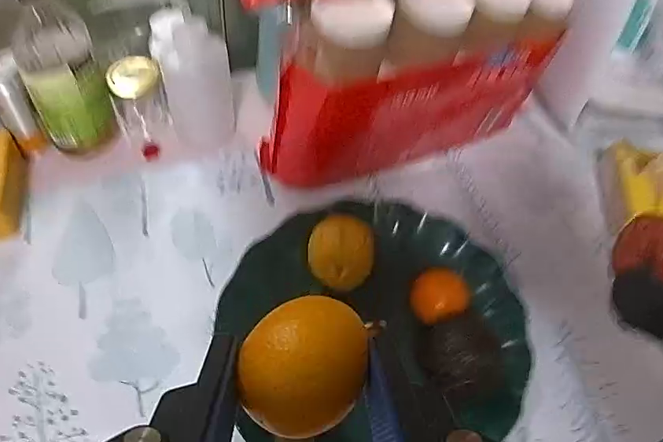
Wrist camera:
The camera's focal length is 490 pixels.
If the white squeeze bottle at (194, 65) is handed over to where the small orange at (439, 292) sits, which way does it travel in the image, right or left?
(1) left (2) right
2
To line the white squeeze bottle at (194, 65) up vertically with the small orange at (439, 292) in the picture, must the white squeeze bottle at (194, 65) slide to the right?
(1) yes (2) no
1
